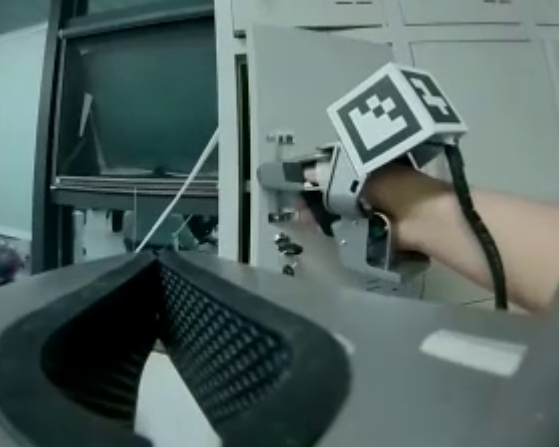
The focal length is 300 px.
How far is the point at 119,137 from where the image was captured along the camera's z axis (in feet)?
4.197

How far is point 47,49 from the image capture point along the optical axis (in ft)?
3.244

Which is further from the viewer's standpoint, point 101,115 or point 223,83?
point 101,115

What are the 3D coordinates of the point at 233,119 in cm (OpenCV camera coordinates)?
(-6.6, -15.9, 45.4)

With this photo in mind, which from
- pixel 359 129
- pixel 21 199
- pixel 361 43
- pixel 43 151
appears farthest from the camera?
pixel 21 199

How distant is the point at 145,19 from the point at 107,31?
0.220 m

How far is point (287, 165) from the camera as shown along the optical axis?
11.96 inches

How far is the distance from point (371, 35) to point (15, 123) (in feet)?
5.676

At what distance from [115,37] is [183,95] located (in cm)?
48.3

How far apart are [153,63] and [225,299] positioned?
1428 mm

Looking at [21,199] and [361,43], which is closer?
[361,43]

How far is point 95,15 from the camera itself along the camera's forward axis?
3.269ft

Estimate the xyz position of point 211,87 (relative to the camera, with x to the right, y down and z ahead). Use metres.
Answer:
(-0.278, -0.593, 1.229)

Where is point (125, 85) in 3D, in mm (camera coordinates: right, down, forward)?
(-713, -637, 1200)

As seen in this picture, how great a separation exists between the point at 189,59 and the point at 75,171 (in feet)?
2.668

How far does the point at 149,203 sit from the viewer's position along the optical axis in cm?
119.1

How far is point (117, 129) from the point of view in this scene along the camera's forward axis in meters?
1.267

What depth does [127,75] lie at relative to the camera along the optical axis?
1.183 metres

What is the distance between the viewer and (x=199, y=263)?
106 mm

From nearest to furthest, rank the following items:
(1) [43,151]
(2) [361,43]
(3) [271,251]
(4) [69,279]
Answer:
(4) [69,279] → (3) [271,251] → (2) [361,43] → (1) [43,151]

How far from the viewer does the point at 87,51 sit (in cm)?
112.7

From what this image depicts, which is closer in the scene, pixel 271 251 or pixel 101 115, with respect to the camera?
pixel 271 251

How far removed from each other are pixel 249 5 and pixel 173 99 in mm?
950
